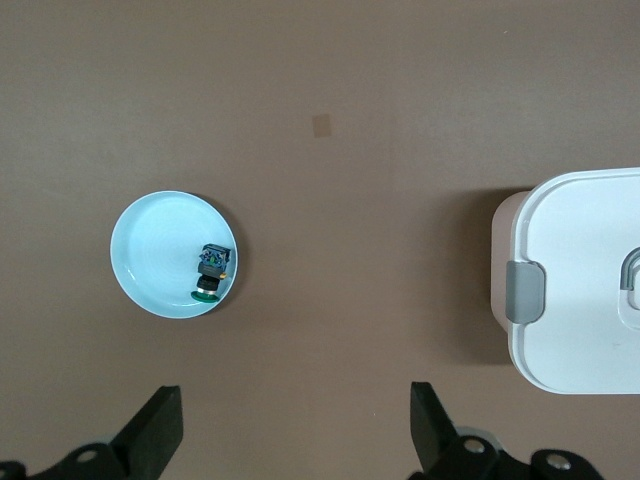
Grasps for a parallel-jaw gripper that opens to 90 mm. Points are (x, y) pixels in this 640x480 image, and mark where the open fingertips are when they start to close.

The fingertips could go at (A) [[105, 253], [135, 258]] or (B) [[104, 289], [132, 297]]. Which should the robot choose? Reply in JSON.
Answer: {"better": "A", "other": "finger_hits_object"}

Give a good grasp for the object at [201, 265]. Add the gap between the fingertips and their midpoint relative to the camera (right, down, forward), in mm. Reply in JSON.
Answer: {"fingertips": [[190, 284], [206, 317]], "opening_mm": 55, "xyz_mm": [-183, 84, 570]}

